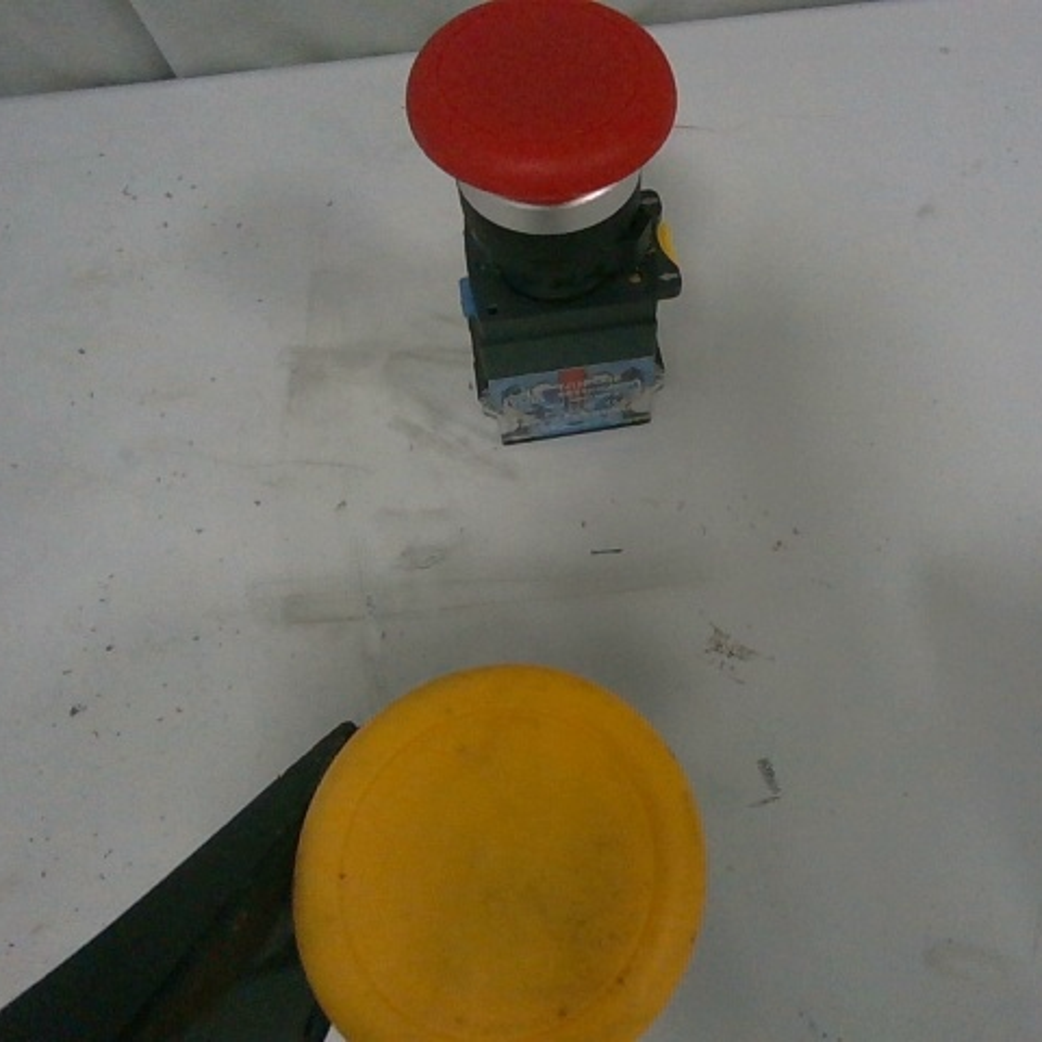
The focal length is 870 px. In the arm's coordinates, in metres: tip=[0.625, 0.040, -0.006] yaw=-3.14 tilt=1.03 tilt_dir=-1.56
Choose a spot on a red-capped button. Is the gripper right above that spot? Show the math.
Red-capped button: at (543, 98)
Where the gripper would land: (665, 823)
Error right in the picture ≈ -0.020 m
Error up in the picture ≈ 0.083 m
Picture right, in the arm's axes = (cos(yaw), sin(yaw)) = (cos(-3.14), sin(-3.14)) = (-1.000, -0.002)
Picture up, in the arm's axes = (-sin(yaw), cos(yaw)) = (0.002, -1.000)
Move = error right × picture right + error up × picture up = -0.020 × (-1.000, -0.002) + 0.083 × (0.002, -1.000) = (0.020, -0.083) m
Goal = tip + move = (0.625, 0.040) + (0.020, -0.083) = (0.645, -0.043) m
Length of the move = √(0.020² + (-0.083)²) = 0.085 m
Lined up (within 0.02 m)? 0.085 ≥ 0.02, so no
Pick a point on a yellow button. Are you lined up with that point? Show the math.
Yellow button: at (500, 854)
Where the gripper would land: (665, 823)
Error right in the picture ≈ -0.018 m
Error up in the picture ≈ -0.018 m
Picture right, in the arm's axes = (cos(yaw), sin(yaw)) = (cos(-3.14), sin(-3.14)) = (-1.000, -0.002)
Picture up, in the arm's axes = (-sin(yaw), cos(yaw)) = (0.002, -1.000)
Move = error right × picture right + error up × picture up = -0.018 × (-1.000, -0.002) + (-0.018) × (0.002, -1.000) = (0.018, 0.018) m
Goal = tip + move = (0.625, 0.040) + (0.018, 0.018) = (0.643, 0.058) m
Length of the move = √(0.018² + 0.018²) = 0.025 m
Lined up (within 0.02 m)? 0.025 ≥ 0.02, so no
